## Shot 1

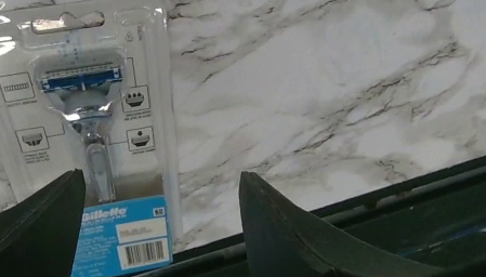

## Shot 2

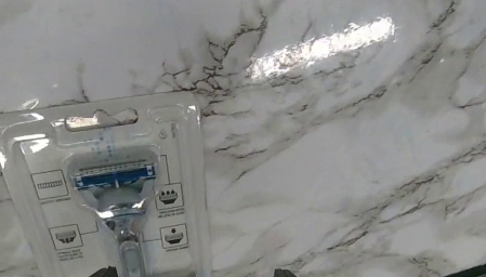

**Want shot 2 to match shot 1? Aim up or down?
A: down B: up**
A: down

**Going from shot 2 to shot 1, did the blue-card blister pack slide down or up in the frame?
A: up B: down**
A: up

